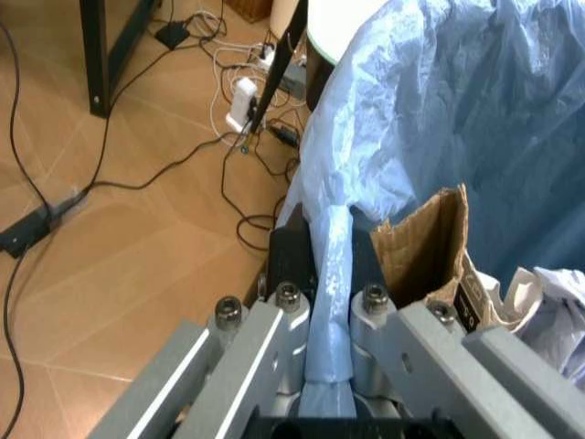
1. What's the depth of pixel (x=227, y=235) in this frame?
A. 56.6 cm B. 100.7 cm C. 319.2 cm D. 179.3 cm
B
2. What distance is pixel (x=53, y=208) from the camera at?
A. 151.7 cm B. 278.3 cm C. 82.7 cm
C
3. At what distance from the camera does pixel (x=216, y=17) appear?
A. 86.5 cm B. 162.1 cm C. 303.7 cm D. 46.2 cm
B
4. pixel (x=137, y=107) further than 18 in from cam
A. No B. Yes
B
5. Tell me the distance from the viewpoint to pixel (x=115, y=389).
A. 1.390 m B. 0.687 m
B
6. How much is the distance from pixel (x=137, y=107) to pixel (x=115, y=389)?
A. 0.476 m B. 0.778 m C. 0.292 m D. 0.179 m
B
